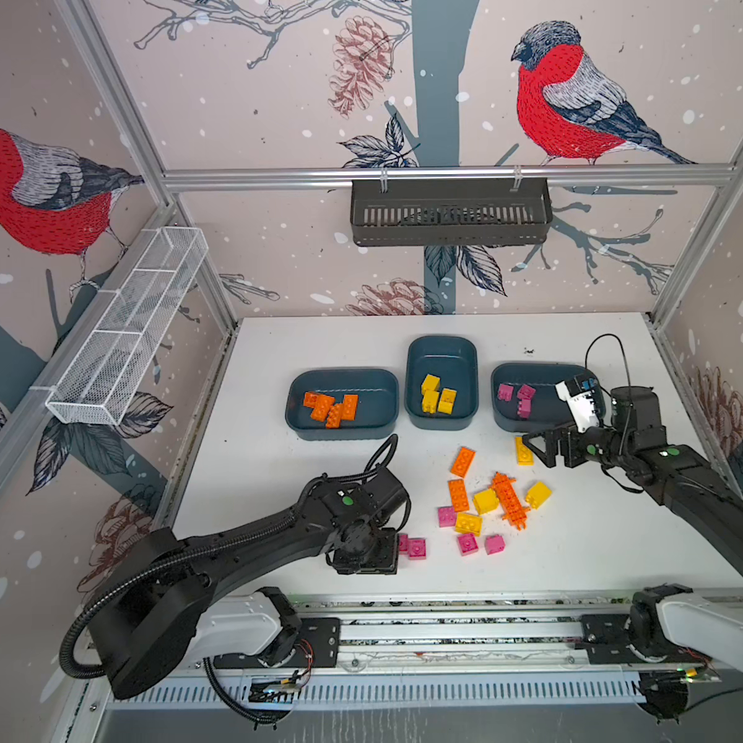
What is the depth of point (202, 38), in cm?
79.7
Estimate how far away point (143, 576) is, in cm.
41.0
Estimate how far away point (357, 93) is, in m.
0.874
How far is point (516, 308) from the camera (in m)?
1.277
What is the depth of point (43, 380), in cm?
65.5
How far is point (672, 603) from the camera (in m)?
0.629
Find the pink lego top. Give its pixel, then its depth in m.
(526, 392), 1.064 m
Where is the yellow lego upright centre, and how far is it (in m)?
(448, 397), 1.058 m
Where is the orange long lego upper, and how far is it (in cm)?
(464, 457), 96.8 cm
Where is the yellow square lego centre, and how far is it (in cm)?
(485, 502), 89.3 cm
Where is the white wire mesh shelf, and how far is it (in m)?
(126, 319), 0.812 m
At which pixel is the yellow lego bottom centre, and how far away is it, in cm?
(465, 524), 87.1 cm
